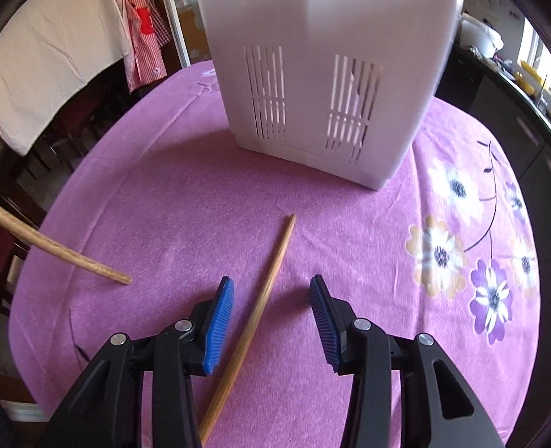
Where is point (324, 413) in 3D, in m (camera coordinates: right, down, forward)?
(0.029, 0.106, 0.089)

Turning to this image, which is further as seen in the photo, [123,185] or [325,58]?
[123,185]

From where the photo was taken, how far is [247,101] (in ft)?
0.453

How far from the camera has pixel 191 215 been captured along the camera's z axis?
157 millimetres

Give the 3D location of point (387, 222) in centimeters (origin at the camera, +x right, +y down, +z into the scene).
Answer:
(8.1, -0.1, 14.6)

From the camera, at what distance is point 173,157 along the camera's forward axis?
0.191 m

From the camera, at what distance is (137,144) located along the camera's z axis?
211 millimetres

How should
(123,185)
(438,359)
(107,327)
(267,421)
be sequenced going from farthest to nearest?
(123,185)
(107,327)
(267,421)
(438,359)

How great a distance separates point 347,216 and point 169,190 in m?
0.142

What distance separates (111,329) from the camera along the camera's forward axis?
0.114 metres

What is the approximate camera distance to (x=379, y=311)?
118mm

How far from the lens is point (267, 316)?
0.395 feet

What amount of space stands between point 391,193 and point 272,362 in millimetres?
147

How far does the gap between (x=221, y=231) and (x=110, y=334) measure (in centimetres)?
11.6

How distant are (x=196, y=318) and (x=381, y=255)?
117 millimetres

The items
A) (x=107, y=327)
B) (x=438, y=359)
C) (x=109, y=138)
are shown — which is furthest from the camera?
(x=109, y=138)

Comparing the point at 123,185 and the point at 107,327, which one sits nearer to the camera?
the point at 107,327

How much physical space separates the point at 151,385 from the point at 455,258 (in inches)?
9.14

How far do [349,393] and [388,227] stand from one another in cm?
11.3

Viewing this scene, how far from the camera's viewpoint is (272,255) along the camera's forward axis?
13.9 centimetres

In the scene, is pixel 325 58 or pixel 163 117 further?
pixel 163 117

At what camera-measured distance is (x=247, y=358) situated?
0.356 ft

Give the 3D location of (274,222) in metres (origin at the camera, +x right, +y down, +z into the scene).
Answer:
(0.000, -0.001, 0.150)
